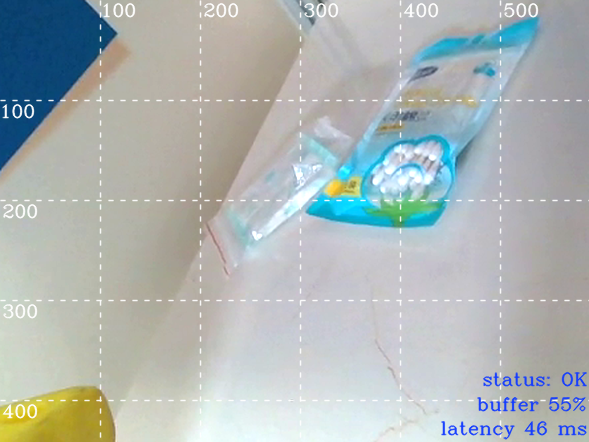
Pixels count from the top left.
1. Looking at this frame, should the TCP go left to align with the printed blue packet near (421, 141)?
no
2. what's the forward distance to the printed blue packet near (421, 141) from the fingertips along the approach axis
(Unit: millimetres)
228 millimetres
